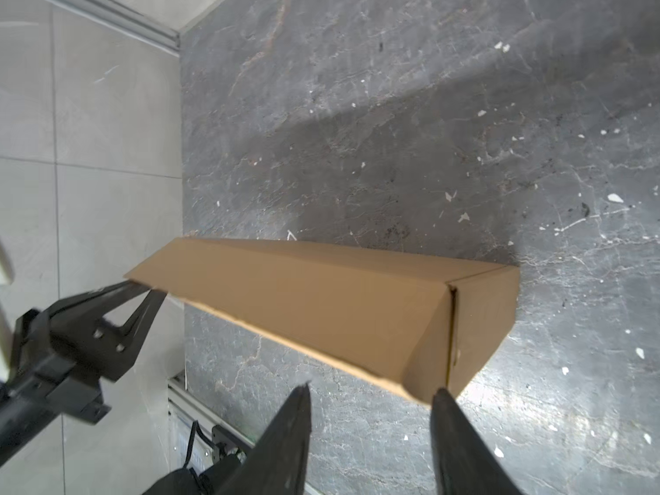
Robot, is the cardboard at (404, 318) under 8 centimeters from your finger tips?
yes
